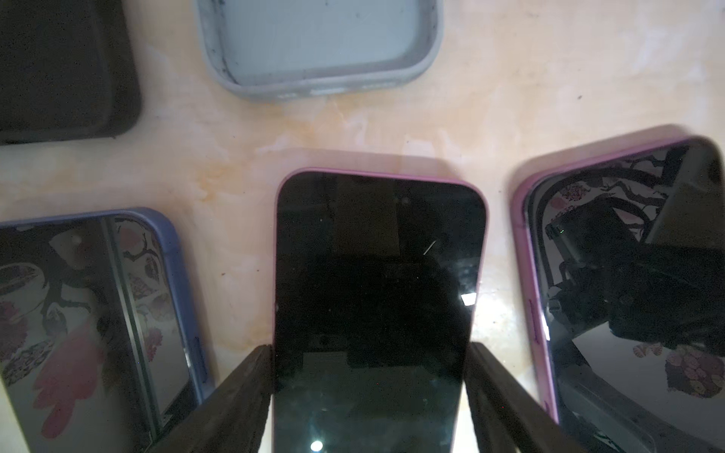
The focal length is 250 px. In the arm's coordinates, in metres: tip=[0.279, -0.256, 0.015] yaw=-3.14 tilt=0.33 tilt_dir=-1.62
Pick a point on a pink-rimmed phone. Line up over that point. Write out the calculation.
Pink-rimmed phone: at (617, 218)
Going straight down, the gripper lands at: (364, 362)
Error right in the image ≈ 0.089 m
Error up in the image ≈ 0.051 m
Image right, in the arm's axes = (cos(yaw), sin(yaw)) = (cos(-3.14), sin(-3.14)) = (-1.000, -0.002)
Image up, in the arm's axes = (-sin(yaw), cos(yaw)) = (0.002, -1.000)
Move = error right × image right + error up × image up = 0.089 × (-1.000, -0.002) + 0.051 × (0.002, -1.000) = (-0.089, -0.051) m
Target = tip + move = (0.279, -0.256) + (-0.089, -0.051) = (0.190, -0.307) m
Distance to move = √((-0.089)² + (-0.051)²) = 0.103 m
Lined up before the move (within 0.02 m)? 0.103 ≥ 0.02, so no
